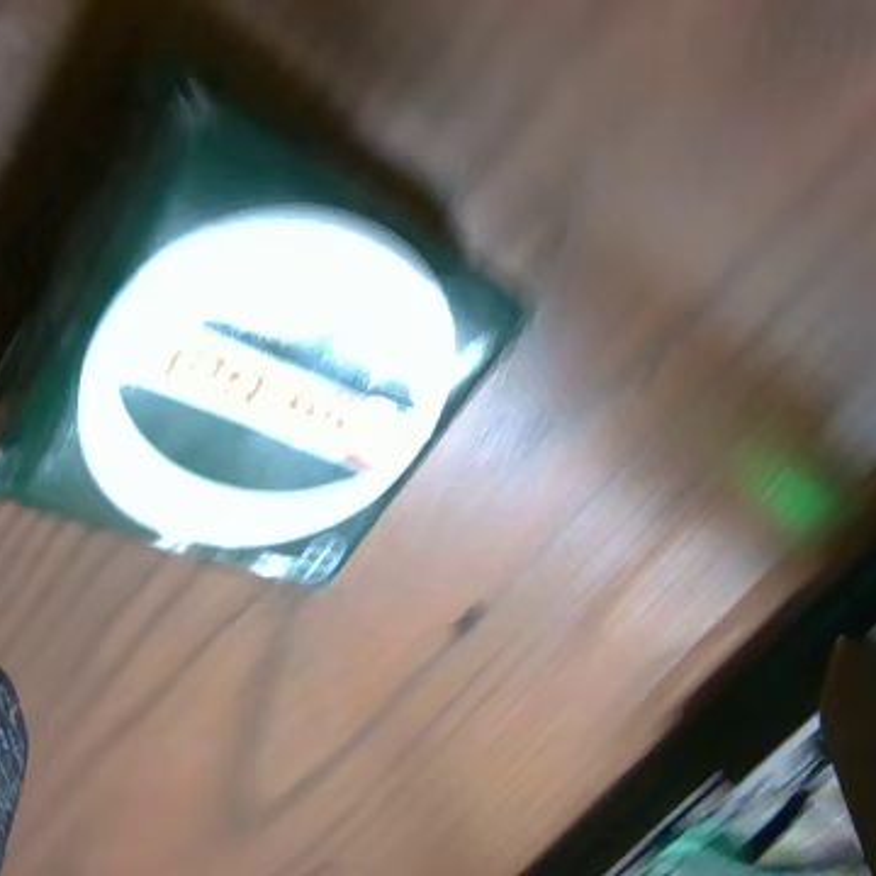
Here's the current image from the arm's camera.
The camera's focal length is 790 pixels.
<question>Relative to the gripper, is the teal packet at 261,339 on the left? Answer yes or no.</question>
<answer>Yes</answer>
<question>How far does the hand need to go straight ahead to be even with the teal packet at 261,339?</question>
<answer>Approximately 34mm</answer>
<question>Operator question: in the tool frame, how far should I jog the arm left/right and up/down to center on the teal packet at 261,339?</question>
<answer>Left 20mm, then up 37mm</answer>
